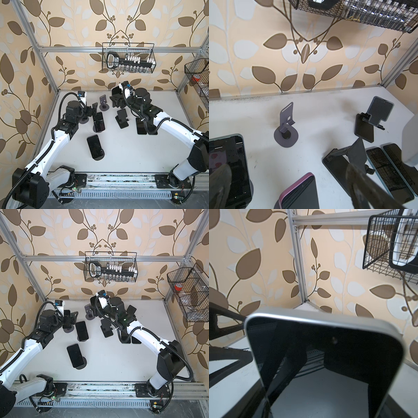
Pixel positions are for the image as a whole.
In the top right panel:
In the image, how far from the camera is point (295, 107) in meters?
0.51

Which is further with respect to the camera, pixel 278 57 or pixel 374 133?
pixel 374 133

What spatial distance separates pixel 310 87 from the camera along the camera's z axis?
2.058 ft

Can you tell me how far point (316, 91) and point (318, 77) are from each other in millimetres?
71

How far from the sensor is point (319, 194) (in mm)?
327

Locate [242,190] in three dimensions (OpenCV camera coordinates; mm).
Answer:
(-142, 161, 209)

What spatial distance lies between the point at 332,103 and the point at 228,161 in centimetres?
47.9

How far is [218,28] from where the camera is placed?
29.4 centimetres

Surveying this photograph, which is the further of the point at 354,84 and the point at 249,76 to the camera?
the point at 354,84

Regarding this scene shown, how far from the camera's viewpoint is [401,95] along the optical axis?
825 millimetres

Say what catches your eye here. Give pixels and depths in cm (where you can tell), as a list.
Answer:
- pink-rimmed dark slab phone (300,194): 19.5 cm
- empty purple stand (286,125)

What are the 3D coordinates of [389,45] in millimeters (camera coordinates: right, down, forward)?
(357, -268, 656)

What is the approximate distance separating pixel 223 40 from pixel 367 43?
0.58 m

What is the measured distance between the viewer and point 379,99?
48.2 centimetres

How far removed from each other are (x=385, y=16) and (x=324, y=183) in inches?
17.37

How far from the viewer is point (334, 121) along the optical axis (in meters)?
0.52

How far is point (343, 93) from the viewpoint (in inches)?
26.64

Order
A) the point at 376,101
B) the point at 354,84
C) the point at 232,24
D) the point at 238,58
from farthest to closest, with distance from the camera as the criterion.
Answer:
the point at 354,84 > the point at 376,101 > the point at 238,58 > the point at 232,24
